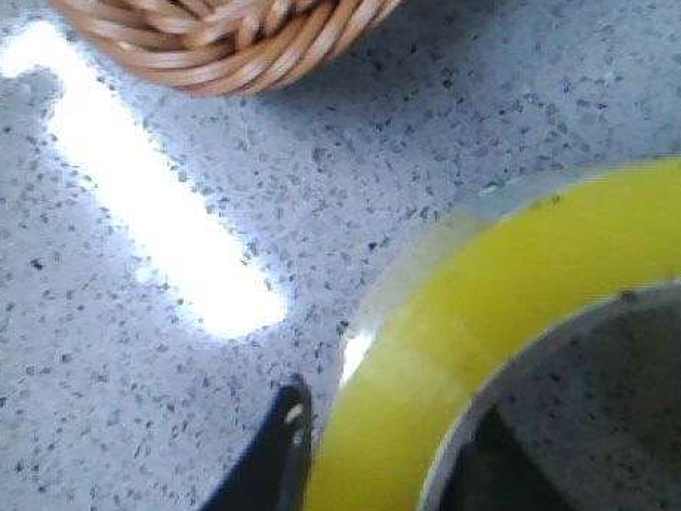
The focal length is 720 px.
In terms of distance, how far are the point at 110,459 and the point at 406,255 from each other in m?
0.107

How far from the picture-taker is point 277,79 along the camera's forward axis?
0.404 ft

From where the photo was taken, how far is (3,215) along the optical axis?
0.194m

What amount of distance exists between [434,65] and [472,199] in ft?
0.118

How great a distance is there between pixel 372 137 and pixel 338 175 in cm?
1.3

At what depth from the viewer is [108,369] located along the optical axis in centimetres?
19.4

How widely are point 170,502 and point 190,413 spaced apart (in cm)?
2.4

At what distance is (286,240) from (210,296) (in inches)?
0.98

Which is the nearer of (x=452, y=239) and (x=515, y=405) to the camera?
(x=452, y=239)

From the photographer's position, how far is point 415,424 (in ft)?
0.325

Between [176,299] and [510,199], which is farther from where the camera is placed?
[176,299]

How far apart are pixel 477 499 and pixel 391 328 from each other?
0.028 m

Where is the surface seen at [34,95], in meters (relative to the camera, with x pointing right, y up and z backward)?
(-0.080, 0.042, -0.192)

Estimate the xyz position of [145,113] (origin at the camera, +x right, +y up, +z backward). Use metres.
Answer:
(-0.051, 0.037, -0.191)

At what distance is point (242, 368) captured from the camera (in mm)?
192

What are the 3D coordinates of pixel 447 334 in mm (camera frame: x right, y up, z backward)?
(15, -11, -100)

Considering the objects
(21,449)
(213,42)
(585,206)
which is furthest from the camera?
(21,449)

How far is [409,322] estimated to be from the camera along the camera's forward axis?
0.101 m

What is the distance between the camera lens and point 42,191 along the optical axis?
0.633ft

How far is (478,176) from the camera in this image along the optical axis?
186mm

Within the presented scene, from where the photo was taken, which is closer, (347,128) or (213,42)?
(213,42)

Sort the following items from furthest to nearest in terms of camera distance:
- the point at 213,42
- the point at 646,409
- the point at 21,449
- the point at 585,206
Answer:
1. the point at 21,449
2. the point at 646,409
3. the point at 213,42
4. the point at 585,206

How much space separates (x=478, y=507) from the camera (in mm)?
81
